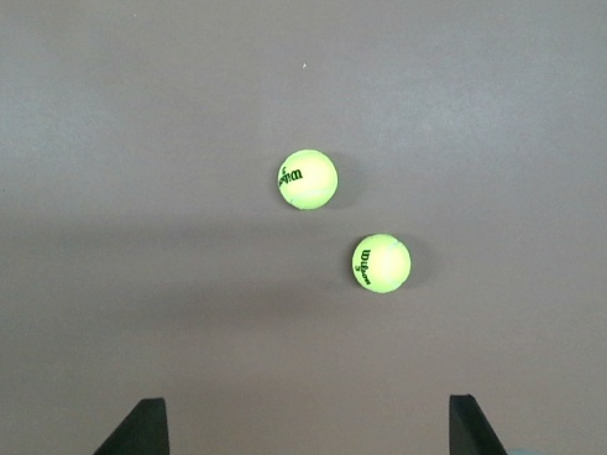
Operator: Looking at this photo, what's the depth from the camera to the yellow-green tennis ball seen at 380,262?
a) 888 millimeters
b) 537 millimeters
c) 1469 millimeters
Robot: b
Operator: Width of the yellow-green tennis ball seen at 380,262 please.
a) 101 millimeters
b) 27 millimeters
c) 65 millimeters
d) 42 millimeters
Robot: c
